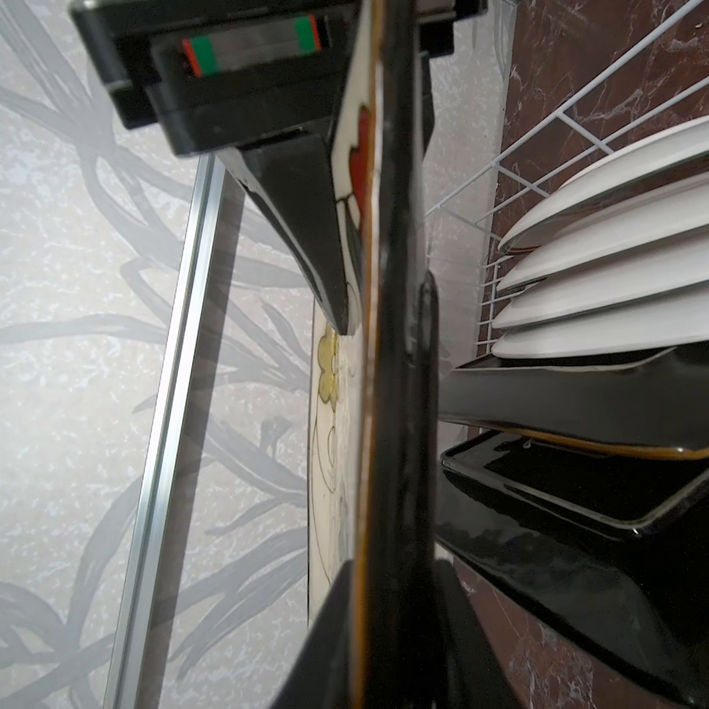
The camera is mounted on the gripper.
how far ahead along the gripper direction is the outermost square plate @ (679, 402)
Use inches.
approx. 2.0 in
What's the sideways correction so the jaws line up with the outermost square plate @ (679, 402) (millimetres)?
right 97 mm
